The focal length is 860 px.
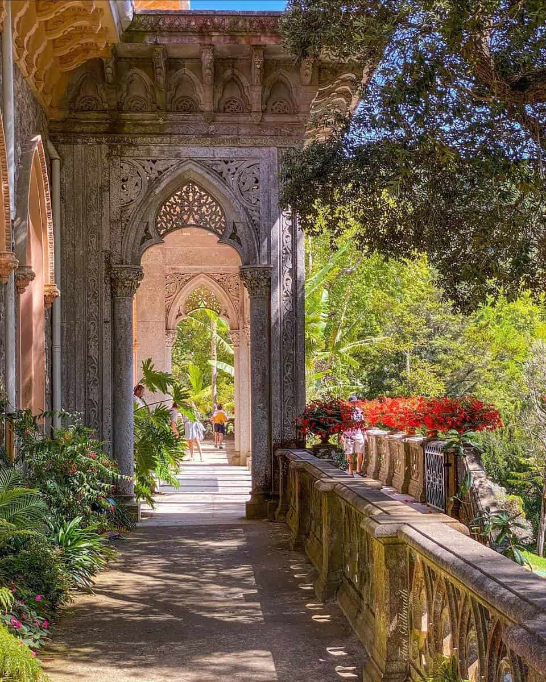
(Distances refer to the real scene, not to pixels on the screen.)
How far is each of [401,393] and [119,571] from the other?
22713 mm

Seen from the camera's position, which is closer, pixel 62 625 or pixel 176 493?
pixel 62 625

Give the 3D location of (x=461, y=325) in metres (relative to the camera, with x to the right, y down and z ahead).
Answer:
(6.68, -0.53, 30.55)

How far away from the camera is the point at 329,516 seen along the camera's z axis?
6375 millimetres

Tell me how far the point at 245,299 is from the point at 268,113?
9651mm

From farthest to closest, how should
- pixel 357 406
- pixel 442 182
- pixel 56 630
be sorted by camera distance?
pixel 357 406
pixel 442 182
pixel 56 630

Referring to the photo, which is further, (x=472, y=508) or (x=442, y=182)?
(x=472, y=508)

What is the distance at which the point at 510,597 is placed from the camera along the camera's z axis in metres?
2.62

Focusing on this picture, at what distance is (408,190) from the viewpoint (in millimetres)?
6887

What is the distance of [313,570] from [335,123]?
12.9ft

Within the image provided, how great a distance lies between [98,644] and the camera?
17.3 feet

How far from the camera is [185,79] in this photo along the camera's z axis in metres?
11.0

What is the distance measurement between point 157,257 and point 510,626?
17174 mm

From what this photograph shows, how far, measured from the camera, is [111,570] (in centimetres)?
768

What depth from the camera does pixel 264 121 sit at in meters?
11.1

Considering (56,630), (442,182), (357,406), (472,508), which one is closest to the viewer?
(56,630)

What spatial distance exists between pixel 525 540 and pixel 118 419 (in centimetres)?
577

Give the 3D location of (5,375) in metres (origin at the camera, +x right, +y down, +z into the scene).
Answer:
(-2.24, 0.29, 7.21)

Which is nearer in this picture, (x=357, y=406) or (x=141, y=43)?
(x=141, y=43)

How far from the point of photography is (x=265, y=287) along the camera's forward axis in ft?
36.6

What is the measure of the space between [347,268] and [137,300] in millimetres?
11114

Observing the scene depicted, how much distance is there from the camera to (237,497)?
1426 centimetres

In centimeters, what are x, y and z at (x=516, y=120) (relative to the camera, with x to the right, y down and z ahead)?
(186, -169, 661)
